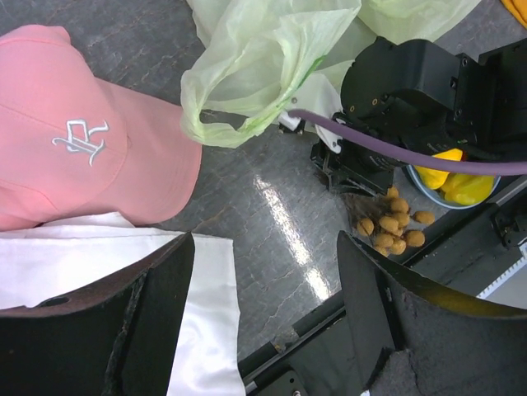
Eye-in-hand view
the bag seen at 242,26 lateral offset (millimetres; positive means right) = -20
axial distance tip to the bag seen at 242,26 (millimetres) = 202
